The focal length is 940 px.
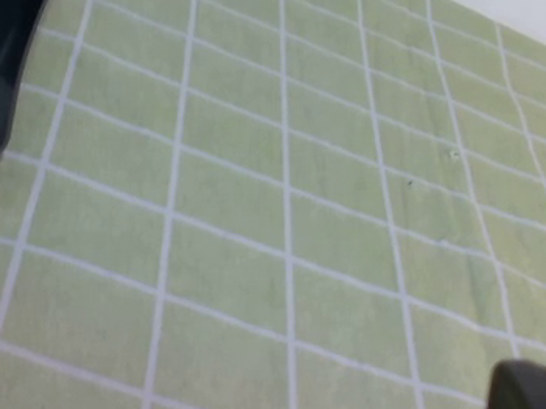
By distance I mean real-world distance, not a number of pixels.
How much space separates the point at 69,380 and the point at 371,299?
132mm

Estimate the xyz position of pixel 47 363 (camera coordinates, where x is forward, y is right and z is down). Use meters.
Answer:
(0.266, -0.064, 0.045)

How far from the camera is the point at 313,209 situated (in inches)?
14.81

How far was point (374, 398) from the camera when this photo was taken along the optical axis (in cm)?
32.5

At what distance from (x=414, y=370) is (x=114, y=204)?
0.122m

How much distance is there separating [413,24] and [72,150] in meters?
0.258

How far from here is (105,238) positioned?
0.309 metres

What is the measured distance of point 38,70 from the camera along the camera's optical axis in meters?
0.347

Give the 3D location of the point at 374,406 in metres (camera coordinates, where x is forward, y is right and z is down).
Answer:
(0.323, 0.033, 0.067)

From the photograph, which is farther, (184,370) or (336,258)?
(336,258)

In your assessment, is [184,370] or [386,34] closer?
[184,370]

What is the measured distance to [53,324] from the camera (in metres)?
0.276

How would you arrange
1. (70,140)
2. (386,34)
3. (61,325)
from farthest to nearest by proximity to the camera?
(386,34) > (70,140) > (61,325)

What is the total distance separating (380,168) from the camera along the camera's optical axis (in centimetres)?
41.8

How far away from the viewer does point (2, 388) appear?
0.254 metres

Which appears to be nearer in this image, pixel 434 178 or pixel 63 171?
pixel 63 171

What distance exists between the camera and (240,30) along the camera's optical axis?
0.436 m

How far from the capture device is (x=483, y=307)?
1.275ft

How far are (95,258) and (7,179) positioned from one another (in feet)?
0.130

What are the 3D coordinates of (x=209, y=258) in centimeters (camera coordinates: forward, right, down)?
(32.8, -2.2, 1.9)

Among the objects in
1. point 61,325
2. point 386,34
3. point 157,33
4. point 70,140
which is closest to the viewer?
point 61,325

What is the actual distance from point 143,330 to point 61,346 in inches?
1.16

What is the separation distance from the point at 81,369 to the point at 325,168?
162 millimetres
